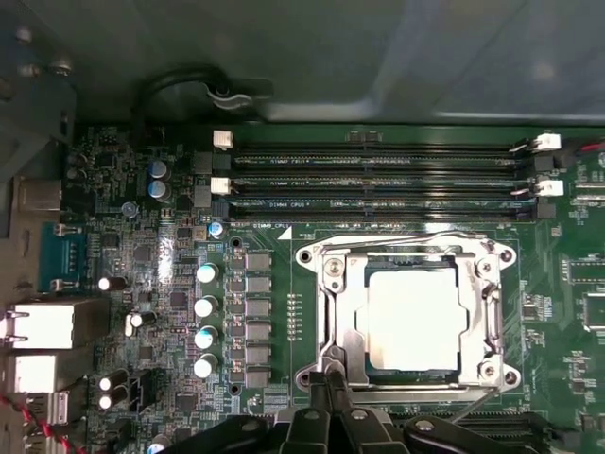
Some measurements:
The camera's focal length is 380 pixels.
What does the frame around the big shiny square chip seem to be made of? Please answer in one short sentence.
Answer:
It seems to be made of silvery metal.
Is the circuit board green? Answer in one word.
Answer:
Yes
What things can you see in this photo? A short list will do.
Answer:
Circuit board, processor in its socket, memory slots, capacitors, metal ports, black gripper
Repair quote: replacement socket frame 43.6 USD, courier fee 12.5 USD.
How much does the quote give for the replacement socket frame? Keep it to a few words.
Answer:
43.6 USD
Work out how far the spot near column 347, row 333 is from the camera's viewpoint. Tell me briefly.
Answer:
It's about 16.4 cm away.
